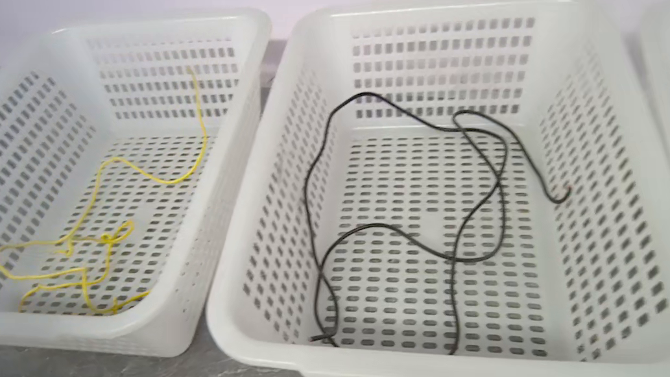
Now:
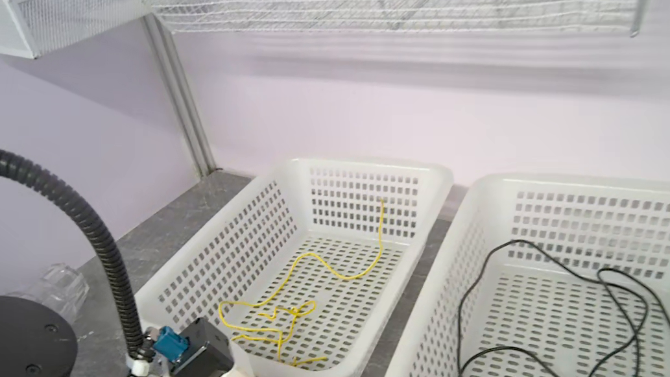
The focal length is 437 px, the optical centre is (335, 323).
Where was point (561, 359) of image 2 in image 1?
[427, 226]
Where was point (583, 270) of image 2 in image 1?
[438, 119]
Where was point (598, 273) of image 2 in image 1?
[454, 119]
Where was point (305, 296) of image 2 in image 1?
[121, 217]
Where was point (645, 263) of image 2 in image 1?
[499, 98]
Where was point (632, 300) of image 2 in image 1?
[491, 142]
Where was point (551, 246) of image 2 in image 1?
[400, 95]
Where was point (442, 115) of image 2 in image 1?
out of view
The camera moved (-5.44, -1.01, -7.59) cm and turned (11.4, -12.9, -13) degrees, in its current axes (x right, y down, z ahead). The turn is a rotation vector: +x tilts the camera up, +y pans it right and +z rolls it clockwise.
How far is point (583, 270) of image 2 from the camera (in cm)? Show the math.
In image 1: (438, 119)
Lens distortion: small, but non-square pixels can throw off triangulation
Estimated depth ≈ 50.9 cm
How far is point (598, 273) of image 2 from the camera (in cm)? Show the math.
In image 1: (454, 119)
Lens distortion: small, but non-square pixels can throw off triangulation
Estimated depth ≈ 48.3 cm
